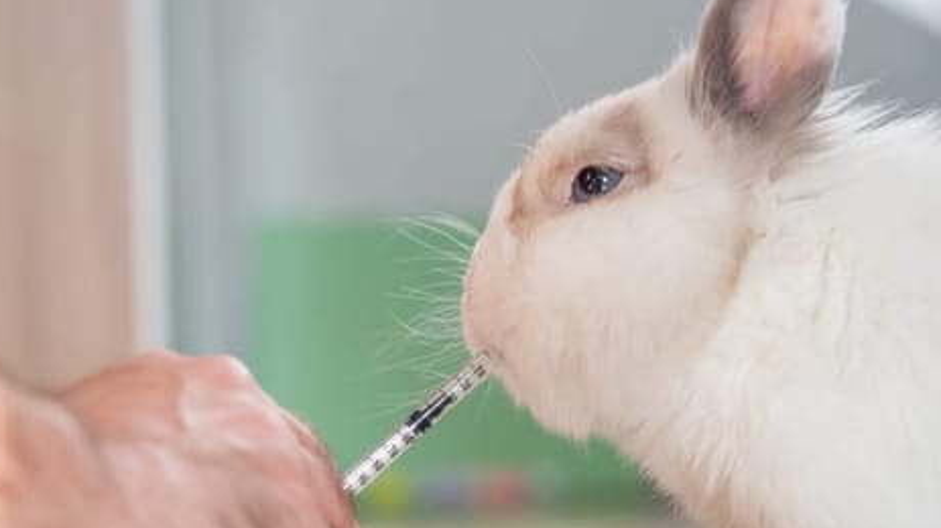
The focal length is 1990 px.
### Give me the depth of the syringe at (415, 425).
The depth of the syringe at (415, 425) is 21.6 in.

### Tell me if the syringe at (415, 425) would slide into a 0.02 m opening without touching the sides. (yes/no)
yes

